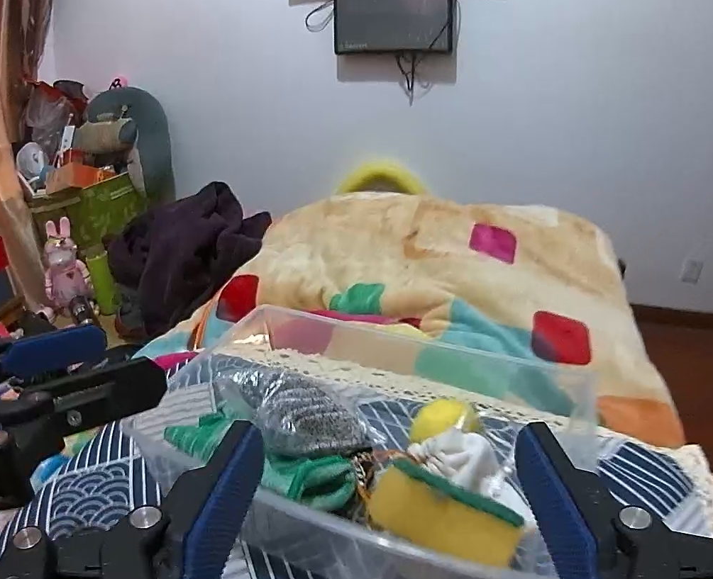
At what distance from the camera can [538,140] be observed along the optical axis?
4.504 feet

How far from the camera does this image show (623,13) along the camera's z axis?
1072 mm

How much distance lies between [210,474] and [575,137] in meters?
1.578

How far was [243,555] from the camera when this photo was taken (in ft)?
0.727

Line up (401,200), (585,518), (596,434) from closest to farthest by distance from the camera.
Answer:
(585,518)
(596,434)
(401,200)

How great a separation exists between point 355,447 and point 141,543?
0.192m

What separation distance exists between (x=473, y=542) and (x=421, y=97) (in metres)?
1.486

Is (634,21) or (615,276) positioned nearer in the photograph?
(615,276)

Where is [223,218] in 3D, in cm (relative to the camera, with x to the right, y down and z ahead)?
(-26.7, -14.4, 84.9)

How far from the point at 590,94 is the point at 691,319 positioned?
1029mm

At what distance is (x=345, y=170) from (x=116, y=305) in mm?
956

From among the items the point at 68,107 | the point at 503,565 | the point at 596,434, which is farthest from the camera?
the point at 68,107

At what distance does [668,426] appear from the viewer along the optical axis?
0.390m

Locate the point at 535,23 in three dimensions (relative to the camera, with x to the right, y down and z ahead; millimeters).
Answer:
(576, -909, 1191)

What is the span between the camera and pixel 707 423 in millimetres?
1009

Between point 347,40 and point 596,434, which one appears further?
point 347,40

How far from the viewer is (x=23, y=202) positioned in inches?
55.19

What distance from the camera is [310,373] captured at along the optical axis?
0.388 meters

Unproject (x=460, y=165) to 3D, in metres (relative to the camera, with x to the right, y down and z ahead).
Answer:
(0.361, -0.445, 1.489)

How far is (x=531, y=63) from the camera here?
4.132 feet

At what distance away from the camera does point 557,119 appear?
1.321 m

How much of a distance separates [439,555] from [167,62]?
1.936 m

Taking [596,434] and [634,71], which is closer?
[596,434]
